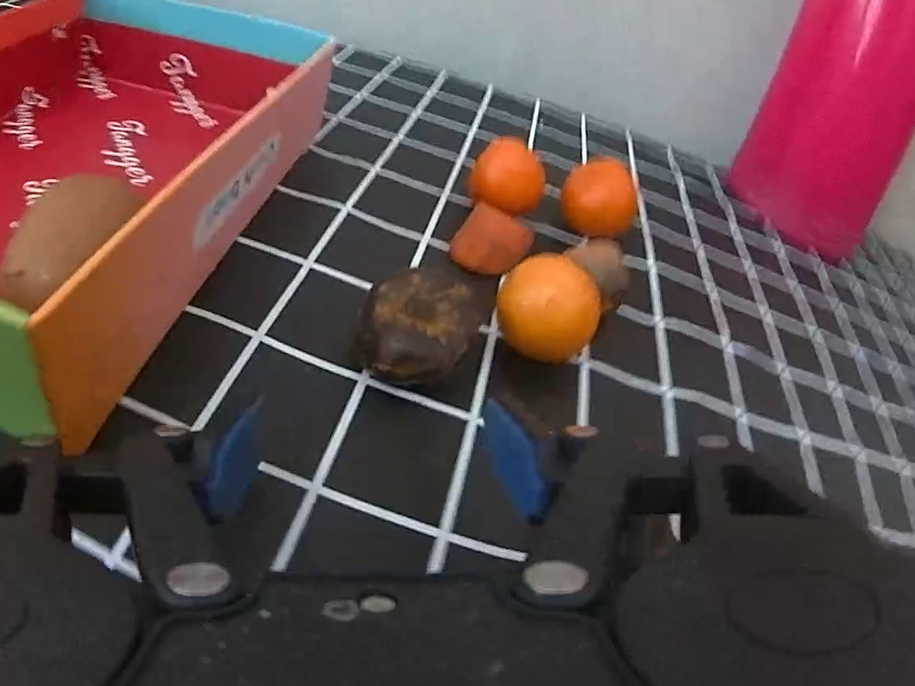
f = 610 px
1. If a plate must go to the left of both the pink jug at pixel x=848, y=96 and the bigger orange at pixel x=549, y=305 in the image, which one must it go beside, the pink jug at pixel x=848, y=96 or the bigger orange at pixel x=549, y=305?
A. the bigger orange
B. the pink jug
A
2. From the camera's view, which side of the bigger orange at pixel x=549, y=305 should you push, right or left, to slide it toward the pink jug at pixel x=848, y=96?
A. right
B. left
B
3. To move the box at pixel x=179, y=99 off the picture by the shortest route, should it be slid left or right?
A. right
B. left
B
